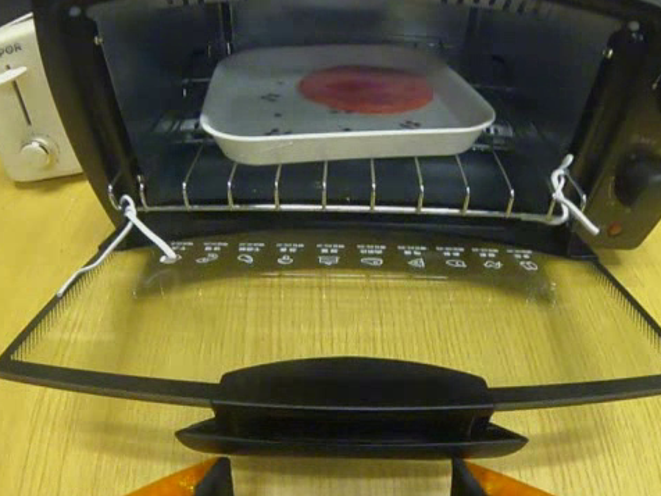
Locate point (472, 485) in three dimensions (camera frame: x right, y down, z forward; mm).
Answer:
(43, 82, 116)

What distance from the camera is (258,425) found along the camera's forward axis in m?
0.141

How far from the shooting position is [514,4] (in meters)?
0.157

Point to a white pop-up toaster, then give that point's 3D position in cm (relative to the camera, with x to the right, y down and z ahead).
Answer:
(14, 114), at (-24.0, -12.4, 27.3)

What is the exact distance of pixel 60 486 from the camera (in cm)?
15.3

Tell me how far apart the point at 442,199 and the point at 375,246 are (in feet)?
0.158

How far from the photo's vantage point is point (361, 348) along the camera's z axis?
207 mm

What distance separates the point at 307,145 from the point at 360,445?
0.161 meters

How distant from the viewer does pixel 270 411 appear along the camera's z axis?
0.133m

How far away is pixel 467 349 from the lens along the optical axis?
205mm

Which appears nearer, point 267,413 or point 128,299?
point 267,413

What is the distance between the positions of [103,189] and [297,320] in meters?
0.137

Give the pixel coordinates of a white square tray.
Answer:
(345, 116)

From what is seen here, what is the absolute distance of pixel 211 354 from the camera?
20.4 centimetres

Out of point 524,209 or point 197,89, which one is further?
point 197,89

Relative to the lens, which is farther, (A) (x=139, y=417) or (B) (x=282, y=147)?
(B) (x=282, y=147)

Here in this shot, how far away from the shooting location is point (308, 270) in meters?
0.240

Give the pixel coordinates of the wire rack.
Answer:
(338, 184)

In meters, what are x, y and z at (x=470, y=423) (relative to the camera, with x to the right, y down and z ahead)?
(0.046, 0.065, 0.134)

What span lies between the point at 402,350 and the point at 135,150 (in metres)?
0.186
